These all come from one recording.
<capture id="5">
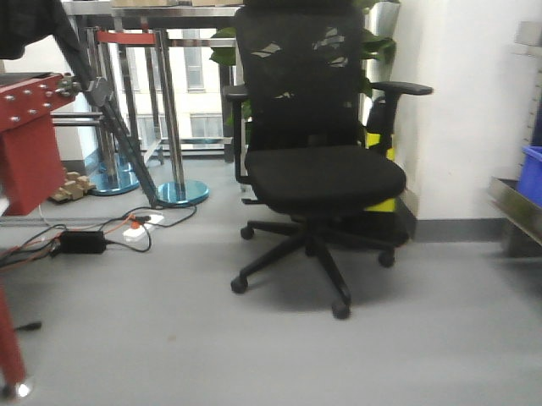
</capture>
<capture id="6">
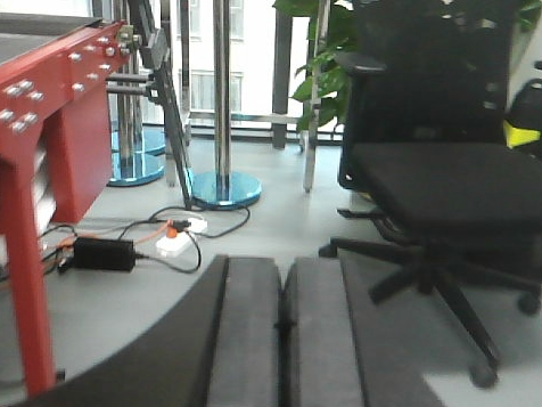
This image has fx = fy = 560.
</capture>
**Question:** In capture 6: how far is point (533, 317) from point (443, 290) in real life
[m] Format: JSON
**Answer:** {"result_m": 0.29}

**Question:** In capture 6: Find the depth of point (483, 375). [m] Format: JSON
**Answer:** {"result_m": 1.37}

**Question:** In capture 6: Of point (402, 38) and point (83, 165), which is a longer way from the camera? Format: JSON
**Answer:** {"result": "point (402, 38)"}

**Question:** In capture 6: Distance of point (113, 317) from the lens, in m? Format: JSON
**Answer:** {"result_m": 1.54}

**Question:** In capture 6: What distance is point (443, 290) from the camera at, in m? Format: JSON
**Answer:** {"result_m": 1.57}

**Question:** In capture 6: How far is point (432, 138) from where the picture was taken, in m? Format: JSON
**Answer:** {"result_m": 1.64}

